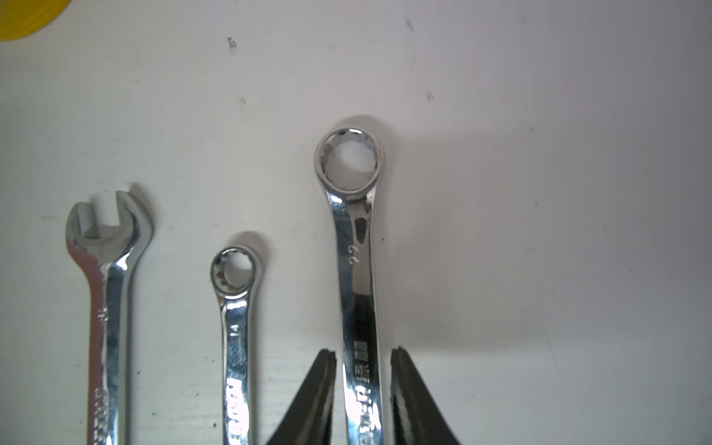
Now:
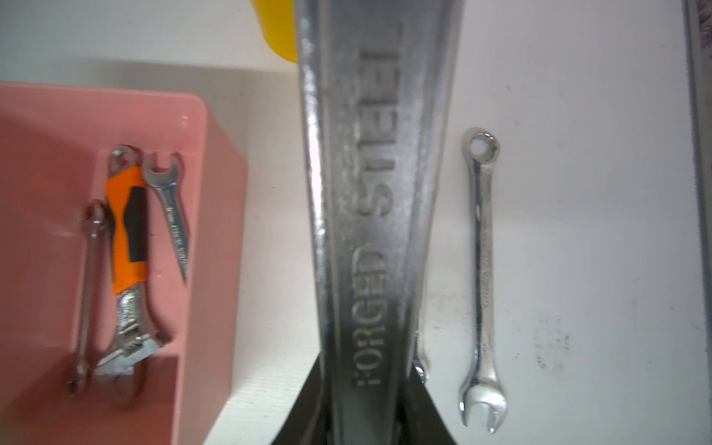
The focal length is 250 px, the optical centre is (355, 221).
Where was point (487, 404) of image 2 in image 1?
out of view
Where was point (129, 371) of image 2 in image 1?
out of view
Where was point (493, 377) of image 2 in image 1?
out of view
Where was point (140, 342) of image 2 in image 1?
out of view
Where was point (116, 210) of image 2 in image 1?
out of view
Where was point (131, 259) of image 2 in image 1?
out of view
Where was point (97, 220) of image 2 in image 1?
out of view
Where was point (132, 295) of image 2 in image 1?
out of view
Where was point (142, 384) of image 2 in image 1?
out of view
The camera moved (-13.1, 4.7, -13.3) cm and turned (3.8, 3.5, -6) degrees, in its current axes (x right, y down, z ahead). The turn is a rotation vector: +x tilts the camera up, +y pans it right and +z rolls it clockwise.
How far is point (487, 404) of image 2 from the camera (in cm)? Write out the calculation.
Match in image 1: out of view, so can't triangulate
Depth ~ 23.9 cm
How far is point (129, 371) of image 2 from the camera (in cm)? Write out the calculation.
Match in image 1: out of view, so can't triangulate
Depth ~ 21.2 cm
